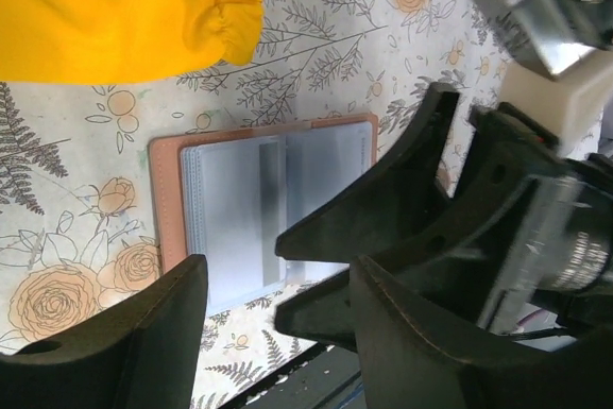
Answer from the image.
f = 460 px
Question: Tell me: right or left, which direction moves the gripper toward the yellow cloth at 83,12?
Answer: Left

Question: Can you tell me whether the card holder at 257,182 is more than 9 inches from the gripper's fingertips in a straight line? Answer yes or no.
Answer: No

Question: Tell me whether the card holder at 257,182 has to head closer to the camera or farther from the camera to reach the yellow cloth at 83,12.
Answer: Closer

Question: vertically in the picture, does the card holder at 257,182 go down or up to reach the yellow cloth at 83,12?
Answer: Up

